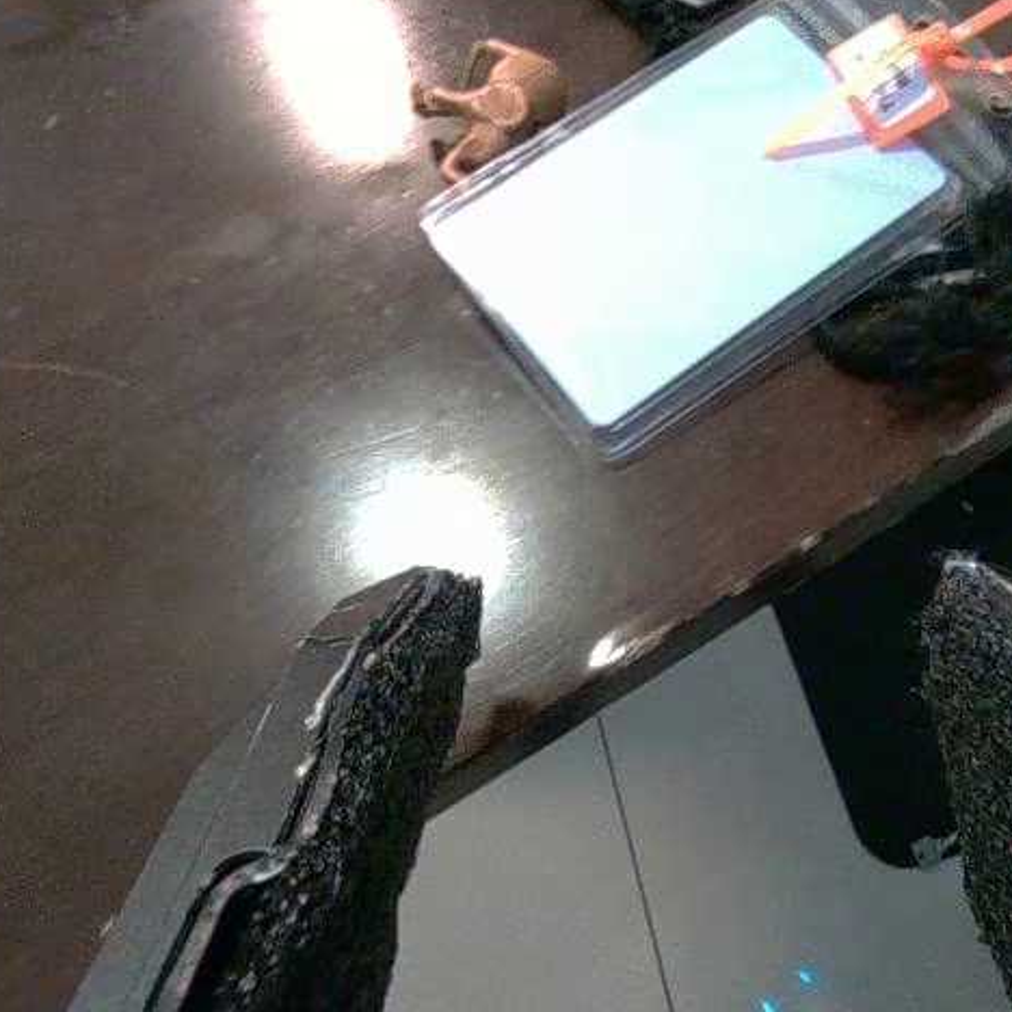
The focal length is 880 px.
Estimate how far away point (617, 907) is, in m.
0.771
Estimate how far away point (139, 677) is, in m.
0.147
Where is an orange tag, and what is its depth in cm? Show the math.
Pixel: (898, 98)
Edge pixels: (851, 104), (922, 60)
Size in the image = √((922 - 851)² + (104 - 60)²) = 84 px
True size ≈ 1.6 cm
Depth = focal length · true size / size in the image = 880 · 1.6 / 84 = 16.8 cm
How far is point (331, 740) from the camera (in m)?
0.073
